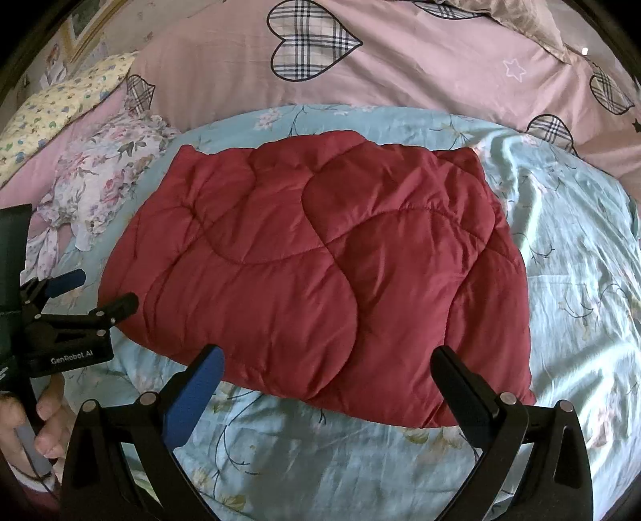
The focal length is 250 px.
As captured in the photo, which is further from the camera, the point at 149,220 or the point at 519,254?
the point at 149,220

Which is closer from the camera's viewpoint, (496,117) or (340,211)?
(340,211)

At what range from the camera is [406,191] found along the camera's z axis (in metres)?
0.206

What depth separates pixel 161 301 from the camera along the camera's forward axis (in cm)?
18.9

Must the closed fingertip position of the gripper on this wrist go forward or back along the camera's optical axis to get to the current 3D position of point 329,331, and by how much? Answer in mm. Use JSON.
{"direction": "forward", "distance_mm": 29}

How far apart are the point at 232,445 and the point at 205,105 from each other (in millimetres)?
720

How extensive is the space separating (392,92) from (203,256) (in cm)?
48.7

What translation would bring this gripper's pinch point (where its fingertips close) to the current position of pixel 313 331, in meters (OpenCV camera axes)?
(-0.009, 0.001, 0.029)

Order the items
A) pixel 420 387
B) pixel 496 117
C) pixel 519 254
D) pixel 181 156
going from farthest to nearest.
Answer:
1. pixel 496 117
2. pixel 181 156
3. pixel 519 254
4. pixel 420 387

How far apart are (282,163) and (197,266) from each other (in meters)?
0.154

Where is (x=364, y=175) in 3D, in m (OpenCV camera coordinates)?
(0.038, -0.095, 0.221)

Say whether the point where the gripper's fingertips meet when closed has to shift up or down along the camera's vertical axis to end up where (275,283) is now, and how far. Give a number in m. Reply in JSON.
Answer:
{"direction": "up", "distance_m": 0.030}

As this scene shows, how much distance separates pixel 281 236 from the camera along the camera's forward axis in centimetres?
19.7

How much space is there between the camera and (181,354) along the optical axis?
0.184 metres

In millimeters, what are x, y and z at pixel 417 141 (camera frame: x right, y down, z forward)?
(170, -246, 387)

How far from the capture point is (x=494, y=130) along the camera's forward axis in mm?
363

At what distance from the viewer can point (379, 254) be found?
17.7 cm

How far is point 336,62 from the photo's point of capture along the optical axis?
365mm

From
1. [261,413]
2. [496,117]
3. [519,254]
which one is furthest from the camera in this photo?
[496,117]

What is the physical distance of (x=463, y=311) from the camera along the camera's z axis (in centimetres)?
15.7

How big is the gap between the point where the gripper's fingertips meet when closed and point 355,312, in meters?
0.040

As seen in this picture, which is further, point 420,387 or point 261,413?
point 261,413

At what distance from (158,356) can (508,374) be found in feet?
1.208

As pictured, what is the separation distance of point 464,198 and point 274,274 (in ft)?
0.624

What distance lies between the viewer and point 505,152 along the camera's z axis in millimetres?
332

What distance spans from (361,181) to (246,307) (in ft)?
0.492

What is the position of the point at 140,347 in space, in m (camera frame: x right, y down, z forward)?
(-0.254, 0.101, 0.259)
